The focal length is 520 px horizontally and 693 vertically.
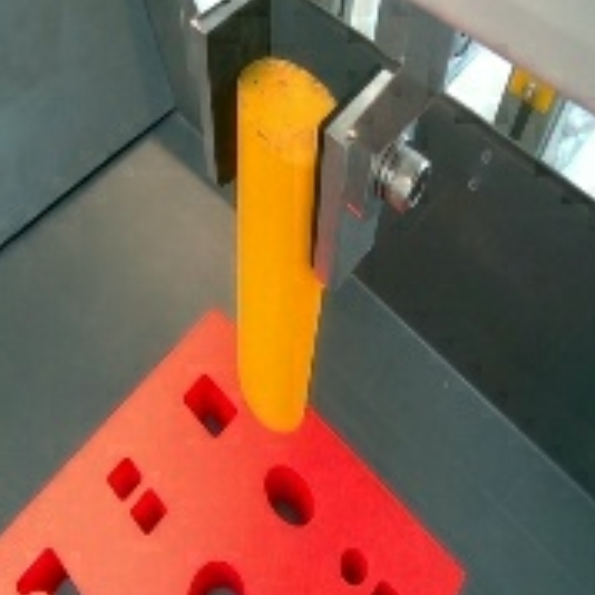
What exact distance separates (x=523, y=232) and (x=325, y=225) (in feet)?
0.968

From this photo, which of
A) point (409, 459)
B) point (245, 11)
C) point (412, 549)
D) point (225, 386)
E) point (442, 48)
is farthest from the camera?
point (409, 459)

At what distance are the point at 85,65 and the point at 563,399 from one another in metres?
0.496

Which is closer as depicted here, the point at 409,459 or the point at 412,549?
the point at 412,549

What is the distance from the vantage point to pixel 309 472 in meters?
0.357

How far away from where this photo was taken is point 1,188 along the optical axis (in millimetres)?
476

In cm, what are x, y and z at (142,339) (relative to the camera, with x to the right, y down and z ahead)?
(-13.6, 2.8, 44.8)

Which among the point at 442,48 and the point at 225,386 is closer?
the point at 442,48

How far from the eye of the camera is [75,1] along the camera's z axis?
516 mm

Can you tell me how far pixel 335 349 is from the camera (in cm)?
46.4

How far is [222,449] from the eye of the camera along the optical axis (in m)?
0.358

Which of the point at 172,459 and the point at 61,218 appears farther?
the point at 61,218

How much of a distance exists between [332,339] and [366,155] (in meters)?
0.359

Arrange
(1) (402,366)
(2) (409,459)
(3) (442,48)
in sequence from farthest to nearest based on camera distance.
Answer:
1. (1) (402,366)
2. (2) (409,459)
3. (3) (442,48)

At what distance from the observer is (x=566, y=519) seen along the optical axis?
414 millimetres

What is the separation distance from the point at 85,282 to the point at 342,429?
25.3 centimetres

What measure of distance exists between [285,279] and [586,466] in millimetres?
363

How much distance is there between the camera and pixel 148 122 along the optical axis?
56.3cm

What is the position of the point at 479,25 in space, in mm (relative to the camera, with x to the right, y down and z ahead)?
(24, -27, 72)

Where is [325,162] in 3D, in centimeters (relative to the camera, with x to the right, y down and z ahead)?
(0.6, -2.3, 12.0)

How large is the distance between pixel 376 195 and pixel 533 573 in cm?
35.4

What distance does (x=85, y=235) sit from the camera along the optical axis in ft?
1.616

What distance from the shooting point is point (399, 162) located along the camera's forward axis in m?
0.116
